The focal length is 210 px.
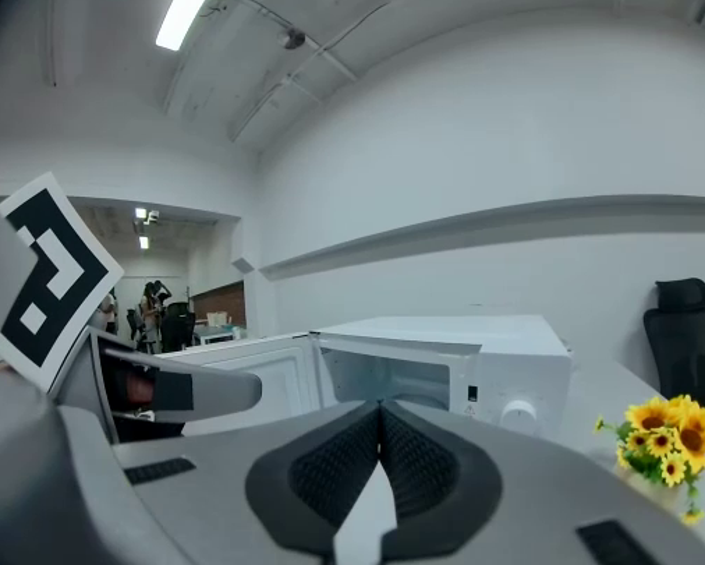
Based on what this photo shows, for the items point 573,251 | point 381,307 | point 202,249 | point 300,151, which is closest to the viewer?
point 573,251

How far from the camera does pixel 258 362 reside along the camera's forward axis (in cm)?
37.1

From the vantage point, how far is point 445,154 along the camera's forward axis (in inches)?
42.67

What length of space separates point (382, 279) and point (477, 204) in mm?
818

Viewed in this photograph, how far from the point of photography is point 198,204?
2152 mm

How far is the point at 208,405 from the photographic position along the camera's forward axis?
0.351 feet

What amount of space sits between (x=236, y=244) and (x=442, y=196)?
8.466 ft

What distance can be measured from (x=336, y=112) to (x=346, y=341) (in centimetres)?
218.7

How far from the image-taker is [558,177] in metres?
0.697

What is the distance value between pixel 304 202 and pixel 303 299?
0.954 metres

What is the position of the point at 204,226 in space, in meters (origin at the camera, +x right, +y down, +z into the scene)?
(-3.739, -1.419, 4.760)

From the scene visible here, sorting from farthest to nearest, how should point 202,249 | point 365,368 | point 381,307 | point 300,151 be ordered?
point 202,249
point 300,151
point 381,307
point 365,368

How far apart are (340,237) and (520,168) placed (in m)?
1.266

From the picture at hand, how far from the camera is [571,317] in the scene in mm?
740

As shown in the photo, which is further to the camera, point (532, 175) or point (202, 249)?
point (202, 249)

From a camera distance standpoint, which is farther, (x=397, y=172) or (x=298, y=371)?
(x=397, y=172)

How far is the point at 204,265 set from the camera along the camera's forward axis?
4.699 meters

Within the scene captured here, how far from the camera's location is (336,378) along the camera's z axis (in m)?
0.481

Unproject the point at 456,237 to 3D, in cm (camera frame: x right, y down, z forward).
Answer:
(63.2, -28.3, 118.5)

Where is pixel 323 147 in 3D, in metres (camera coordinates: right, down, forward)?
(-0.288, -1.258, 1.800)

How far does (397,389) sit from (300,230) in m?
1.748

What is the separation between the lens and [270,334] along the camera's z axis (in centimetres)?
257.5

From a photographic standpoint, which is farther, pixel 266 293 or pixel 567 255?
pixel 266 293
